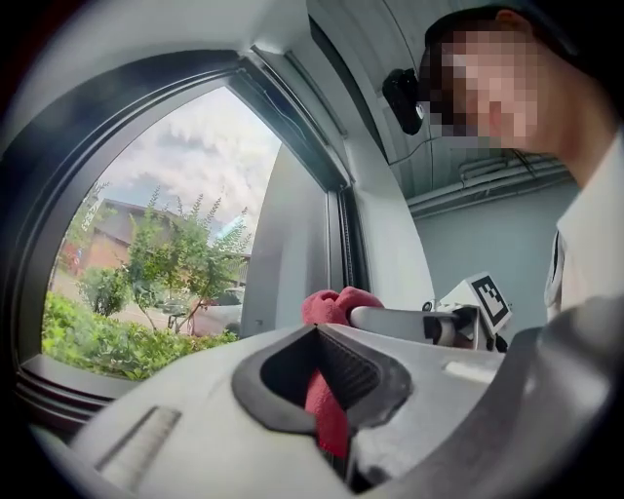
Of the spot at x=380, y=134 and the spot at x=208, y=257, the camera is closer to the spot at x=380, y=134.
Of the spot at x=294, y=265 and the spot at x=302, y=158, the camera is farther from the spot at x=294, y=265.
Measured from the camera, the spot at x=270, y=181 is 153.3 centimeters away.
